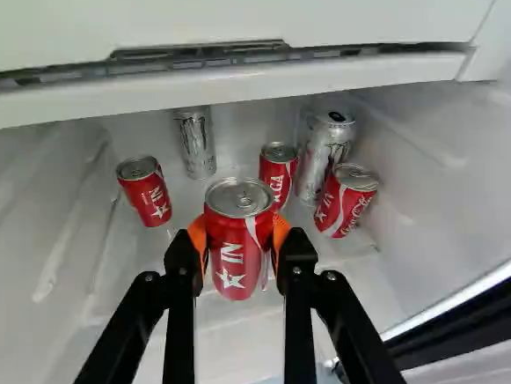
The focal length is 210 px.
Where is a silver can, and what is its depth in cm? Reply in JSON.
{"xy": [193, 121], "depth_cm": 33.4}
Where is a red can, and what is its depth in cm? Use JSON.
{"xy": [138, 174], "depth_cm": 27.9}
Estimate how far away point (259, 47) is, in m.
0.11
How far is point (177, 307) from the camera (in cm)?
10.5
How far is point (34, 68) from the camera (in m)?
0.10
